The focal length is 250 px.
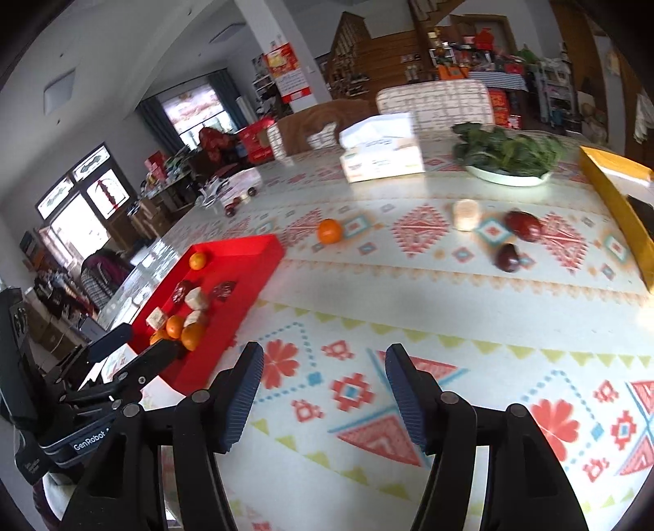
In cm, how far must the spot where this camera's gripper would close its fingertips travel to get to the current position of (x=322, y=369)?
8.8

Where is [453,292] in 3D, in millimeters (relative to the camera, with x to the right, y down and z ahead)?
(119, 9, 208)

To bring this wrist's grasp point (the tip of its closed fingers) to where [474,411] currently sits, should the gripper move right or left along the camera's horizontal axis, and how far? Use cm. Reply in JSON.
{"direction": "right", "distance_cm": 4.8}

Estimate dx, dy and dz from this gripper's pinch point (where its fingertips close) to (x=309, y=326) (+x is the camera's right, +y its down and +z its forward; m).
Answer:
(-0.015, 0.007, 0.118)

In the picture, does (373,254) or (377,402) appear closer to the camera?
(377,402)

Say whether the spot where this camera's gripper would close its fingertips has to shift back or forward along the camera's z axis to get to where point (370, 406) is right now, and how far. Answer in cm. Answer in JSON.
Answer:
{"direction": "forward", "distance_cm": 4.1}

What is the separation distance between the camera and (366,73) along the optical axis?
9.024ft

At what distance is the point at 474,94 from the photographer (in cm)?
54.7

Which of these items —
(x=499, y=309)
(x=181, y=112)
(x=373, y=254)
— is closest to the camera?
(x=499, y=309)

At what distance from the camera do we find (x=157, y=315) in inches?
12.91

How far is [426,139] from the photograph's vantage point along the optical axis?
1.605ft

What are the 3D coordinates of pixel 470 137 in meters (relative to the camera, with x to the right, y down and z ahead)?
(0.252, -0.247, 0.323)

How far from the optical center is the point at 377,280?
0.26 meters

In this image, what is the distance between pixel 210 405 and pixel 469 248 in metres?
0.27

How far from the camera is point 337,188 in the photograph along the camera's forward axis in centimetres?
44.9

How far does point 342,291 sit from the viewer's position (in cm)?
26.3

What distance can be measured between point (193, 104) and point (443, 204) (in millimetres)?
6875

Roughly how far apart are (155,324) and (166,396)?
0.413 feet

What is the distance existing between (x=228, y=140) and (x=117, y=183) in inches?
103.67

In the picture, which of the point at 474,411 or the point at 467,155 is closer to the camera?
the point at 474,411

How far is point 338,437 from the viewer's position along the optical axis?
161 mm

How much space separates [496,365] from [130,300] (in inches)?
25.39

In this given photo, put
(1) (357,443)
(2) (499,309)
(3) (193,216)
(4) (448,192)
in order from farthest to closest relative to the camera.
1. (3) (193,216)
2. (4) (448,192)
3. (2) (499,309)
4. (1) (357,443)

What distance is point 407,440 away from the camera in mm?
141

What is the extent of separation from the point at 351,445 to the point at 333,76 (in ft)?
11.87

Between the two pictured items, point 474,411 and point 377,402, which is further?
point 377,402

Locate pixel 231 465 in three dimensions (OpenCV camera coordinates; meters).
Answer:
(-0.080, 0.160, 0.166)
